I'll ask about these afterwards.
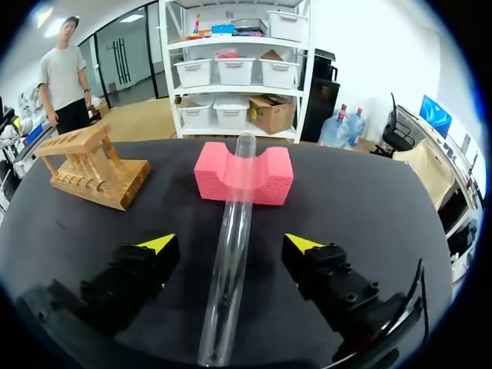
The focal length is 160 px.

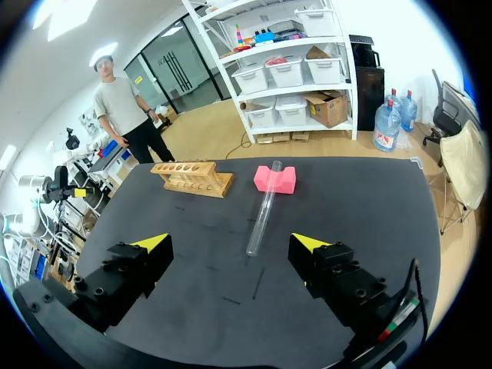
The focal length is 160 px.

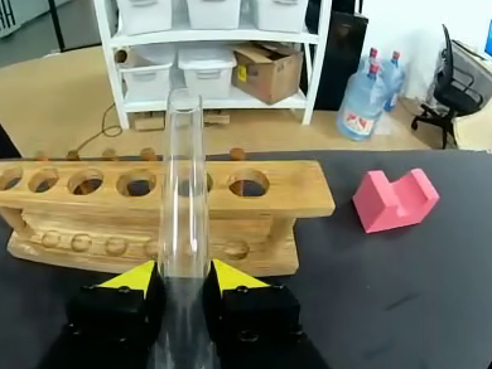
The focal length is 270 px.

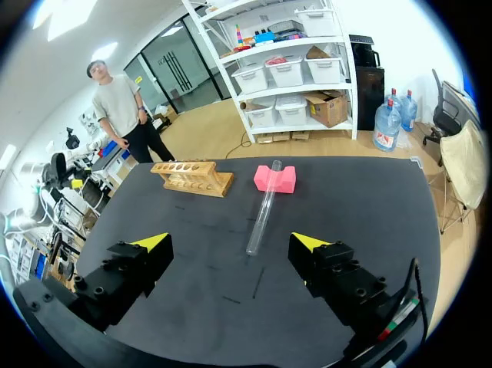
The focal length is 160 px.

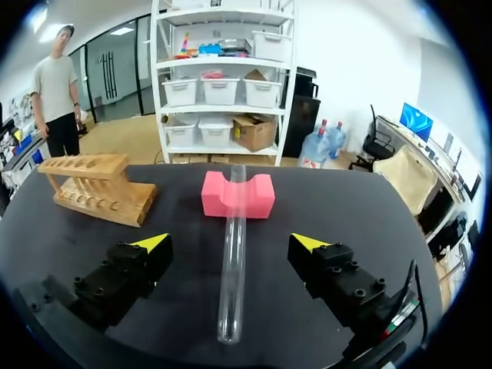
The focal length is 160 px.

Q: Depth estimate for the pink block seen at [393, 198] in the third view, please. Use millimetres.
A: 210 mm
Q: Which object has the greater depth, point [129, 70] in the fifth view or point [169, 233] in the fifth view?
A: point [129, 70] in the fifth view
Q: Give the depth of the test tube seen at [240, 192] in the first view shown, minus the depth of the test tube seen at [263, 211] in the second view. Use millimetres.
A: -168 mm
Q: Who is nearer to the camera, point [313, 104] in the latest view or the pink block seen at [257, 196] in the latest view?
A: the pink block seen at [257, 196] in the latest view
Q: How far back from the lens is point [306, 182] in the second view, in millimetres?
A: 329 mm
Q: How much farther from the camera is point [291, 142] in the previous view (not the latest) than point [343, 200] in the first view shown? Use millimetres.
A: 1443 mm
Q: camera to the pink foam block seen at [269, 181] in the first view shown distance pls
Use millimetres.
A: 131 mm
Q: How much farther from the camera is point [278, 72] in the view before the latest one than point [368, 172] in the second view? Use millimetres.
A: 824 mm
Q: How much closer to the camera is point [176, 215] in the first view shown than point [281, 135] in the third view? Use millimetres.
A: 1414 mm
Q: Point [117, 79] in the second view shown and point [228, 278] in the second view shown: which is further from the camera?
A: point [117, 79] in the second view shown
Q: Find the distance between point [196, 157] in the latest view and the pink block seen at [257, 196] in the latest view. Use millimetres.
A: 1504 mm
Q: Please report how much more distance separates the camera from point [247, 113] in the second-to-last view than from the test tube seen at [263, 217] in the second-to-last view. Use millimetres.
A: 1296 mm
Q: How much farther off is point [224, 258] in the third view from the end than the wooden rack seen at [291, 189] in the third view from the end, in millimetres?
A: 46 mm
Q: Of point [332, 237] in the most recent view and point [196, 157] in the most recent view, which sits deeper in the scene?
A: point [196, 157] in the most recent view
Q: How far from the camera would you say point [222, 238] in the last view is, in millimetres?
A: 175 mm
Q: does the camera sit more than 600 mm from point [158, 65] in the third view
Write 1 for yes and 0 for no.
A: 1
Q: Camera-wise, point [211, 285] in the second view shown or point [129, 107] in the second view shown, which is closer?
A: point [211, 285] in the second view shown
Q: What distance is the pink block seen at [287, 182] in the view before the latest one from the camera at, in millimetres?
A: 304 mm
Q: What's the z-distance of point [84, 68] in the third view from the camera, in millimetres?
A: 2074 mm
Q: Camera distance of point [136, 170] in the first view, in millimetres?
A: 165 mm
